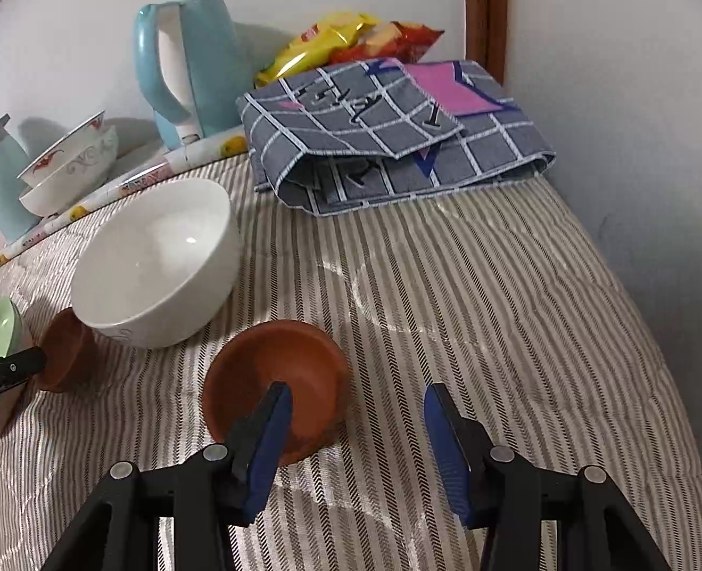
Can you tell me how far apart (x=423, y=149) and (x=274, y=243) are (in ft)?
0.484

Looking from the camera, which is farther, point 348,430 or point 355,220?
point 355,220

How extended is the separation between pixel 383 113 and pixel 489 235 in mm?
148

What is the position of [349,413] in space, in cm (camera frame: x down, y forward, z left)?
(6.3, 15.4, 0.1)

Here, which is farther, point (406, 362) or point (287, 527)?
point (406, 362)

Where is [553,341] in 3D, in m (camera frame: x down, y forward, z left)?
(0.031, 0.164, -0.118)

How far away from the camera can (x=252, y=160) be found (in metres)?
0.277

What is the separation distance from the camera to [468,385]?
0.156m

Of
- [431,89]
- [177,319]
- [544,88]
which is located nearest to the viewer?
[177,319]

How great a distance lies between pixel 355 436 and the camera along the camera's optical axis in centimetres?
14.6

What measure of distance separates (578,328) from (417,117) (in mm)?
218

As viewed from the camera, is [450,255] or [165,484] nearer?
[165,484]

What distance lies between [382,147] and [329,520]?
10.16 inches

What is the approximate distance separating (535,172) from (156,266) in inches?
12.56

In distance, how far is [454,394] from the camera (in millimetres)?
154

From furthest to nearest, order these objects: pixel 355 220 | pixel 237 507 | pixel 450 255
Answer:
1. pixel 355 220
2. pixel 450 255
3. pixel 237 507

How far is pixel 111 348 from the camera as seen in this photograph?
7.67 inches

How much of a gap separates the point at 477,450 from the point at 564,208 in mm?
250

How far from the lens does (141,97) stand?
0.396 meters

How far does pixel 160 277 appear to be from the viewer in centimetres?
20.8

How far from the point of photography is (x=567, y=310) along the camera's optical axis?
0.574ft

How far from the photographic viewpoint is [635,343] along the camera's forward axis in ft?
0.502

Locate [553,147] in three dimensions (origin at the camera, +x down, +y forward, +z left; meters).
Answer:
(-0.202, 0.371, -0.284)
